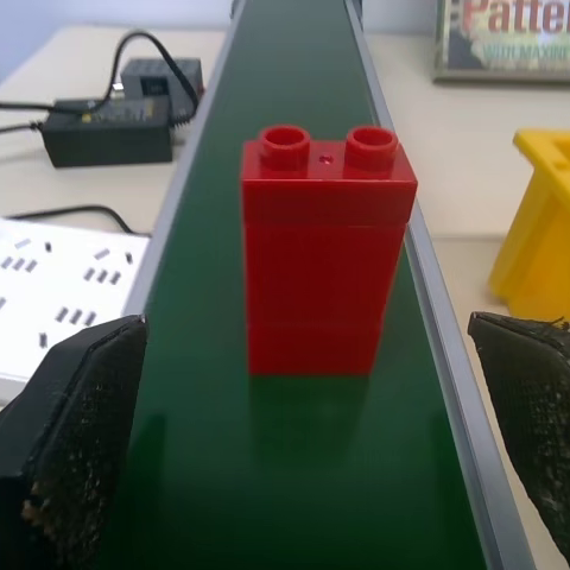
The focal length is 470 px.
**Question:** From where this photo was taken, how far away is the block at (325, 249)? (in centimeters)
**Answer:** 10 cm.

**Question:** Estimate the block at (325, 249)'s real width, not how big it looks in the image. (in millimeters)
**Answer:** 31 mm.

